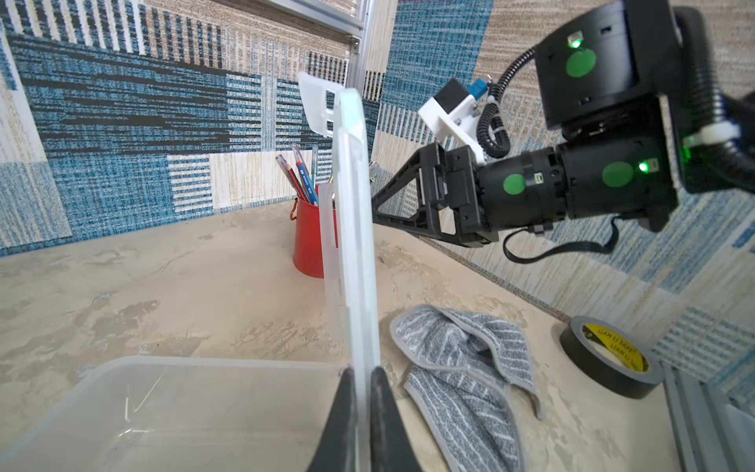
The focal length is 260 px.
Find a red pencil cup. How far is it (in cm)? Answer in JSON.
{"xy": [308, 249], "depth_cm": 40.9}
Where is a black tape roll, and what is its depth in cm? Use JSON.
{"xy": [633, 384], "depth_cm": 33.0}
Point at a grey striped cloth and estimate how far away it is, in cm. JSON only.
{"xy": [465, 349], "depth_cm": 33.3}
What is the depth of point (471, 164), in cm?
20.5
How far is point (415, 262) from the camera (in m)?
0.51
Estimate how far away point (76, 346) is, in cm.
26.4
